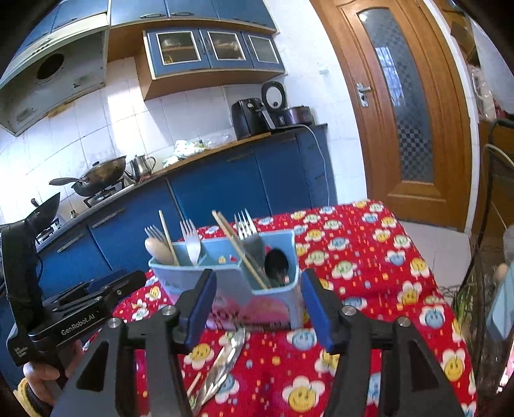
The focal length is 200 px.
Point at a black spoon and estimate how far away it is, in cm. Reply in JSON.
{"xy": [276, 262], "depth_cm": 23.2}
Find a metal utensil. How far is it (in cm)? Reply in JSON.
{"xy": [224, 362], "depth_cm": 18.0}
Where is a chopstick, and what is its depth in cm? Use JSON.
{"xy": [194, 382], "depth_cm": 16.1}
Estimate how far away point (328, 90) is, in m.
1.169
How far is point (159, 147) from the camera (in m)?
1.096
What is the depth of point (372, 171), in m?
1.235
